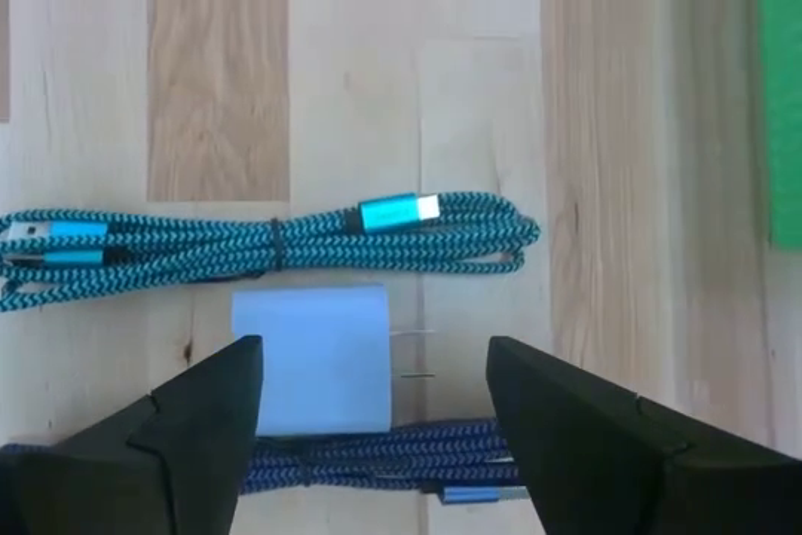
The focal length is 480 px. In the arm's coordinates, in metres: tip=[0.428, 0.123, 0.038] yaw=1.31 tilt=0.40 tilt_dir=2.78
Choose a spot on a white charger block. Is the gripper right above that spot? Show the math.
White charger block: pixel (306, 357)
Going straight down, the gripper lands at: (366, 341)
Offset right in the image: about -0.016 m
Offset up in the image: about -0.004 m
Image right, in the arm's axes = (cos(yaw), sin(yaw)) = (cos(1.31), sin(1.31)) = (0.258, 0.966)
Image up, in the arm's axes = (-sin(yaw), cos(yaw)) = (-0.966, 0.258)
Move = offset right * image right + offset up * image up = -0.016 * (0.258, 0.966) + (-0.004) * (-0.966, 0.258) = (0.000, -0.016) m
Target = tip + move = (0.428, 0.123) + (0.000, -0.016) = (0.428, 0.107) m
Length of the move = sqrt(0.000^2 + (-0.016)^2) = 0.016 m
Lined up (within 0.02 m)? 0.016 < 0.02, so yes
